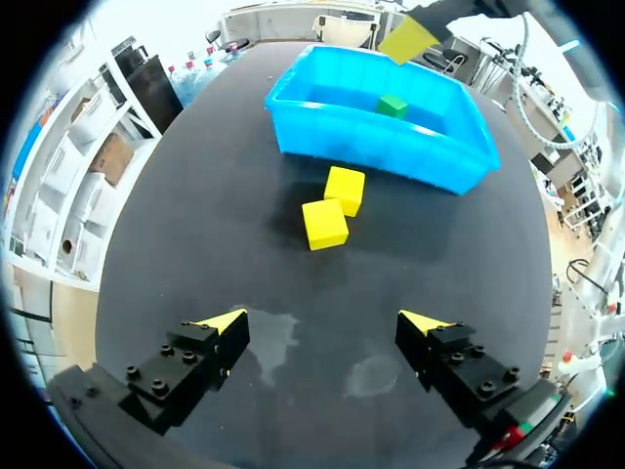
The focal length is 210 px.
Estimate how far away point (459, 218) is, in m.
0.195
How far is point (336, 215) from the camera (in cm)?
15.6
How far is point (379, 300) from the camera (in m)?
0.167
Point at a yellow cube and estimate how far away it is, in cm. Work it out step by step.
Location: (324, 219)
Edge pixels: (305, 227), (344, 219)
Size in the image = sqrt((344 - 305)^2 + (227 - 219)^2) = 40 px
Physical size ≈ 3.0 cm
Depth = focal length * physical size / size in the image = 210 * 3.0 / 40 = 15.8 cm
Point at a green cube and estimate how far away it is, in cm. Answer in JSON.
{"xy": [392, 106], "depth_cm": 19.6}
